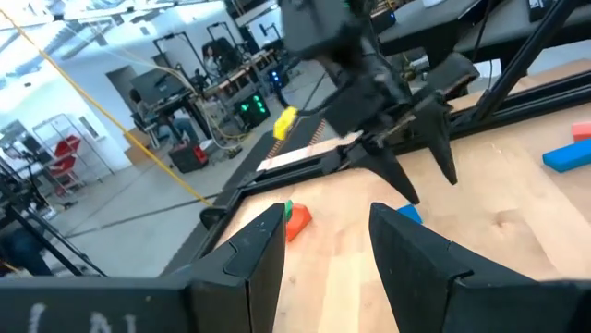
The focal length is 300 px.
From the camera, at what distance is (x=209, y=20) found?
17.156 ft

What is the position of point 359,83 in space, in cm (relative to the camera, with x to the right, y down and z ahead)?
(5.2, -7.2, 25.2)

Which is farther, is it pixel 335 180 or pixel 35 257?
pixel 35 257

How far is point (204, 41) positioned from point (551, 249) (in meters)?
5.816

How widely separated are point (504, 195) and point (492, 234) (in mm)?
68

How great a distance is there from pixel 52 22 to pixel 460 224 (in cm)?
621.7

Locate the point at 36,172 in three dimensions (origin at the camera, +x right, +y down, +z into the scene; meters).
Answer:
(-4.337, 0.051, 4.910)

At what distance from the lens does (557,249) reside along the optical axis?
28.5 centimetres

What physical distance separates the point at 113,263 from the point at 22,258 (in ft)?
2.364

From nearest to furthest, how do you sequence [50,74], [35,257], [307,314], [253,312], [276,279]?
[253,312] < [276,279] < [307,314] < [35,257] < [50,74]

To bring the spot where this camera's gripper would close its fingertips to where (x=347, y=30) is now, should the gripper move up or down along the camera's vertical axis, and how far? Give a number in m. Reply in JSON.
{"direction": "up", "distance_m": 0.135}

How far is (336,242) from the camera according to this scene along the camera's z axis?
0.432 meters

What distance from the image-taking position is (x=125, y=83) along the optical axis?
5.000 metres

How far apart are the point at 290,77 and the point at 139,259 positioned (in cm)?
425.9

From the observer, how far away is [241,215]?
63.2 cm

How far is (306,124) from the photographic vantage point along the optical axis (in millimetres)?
3598

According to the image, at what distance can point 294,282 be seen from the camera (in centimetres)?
40.3

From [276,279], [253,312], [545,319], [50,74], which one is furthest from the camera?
[50,74]

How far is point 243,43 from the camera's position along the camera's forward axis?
17.082ft

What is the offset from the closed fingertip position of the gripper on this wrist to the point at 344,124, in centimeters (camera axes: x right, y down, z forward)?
(3.2, -6.0, 16.2)

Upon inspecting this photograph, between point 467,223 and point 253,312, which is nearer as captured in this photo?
point 253,312

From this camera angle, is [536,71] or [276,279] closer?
[276,279]

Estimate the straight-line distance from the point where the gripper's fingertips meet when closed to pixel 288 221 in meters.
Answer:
0.397

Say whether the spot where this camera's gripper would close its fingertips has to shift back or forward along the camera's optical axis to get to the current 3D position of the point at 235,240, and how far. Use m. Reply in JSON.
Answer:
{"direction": "back", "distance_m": 0.035}

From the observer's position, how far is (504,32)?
26.42 inches

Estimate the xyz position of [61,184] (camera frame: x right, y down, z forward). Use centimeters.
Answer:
(-409.9, 26.1, 513.2)

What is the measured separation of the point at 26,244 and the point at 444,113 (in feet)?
10.070
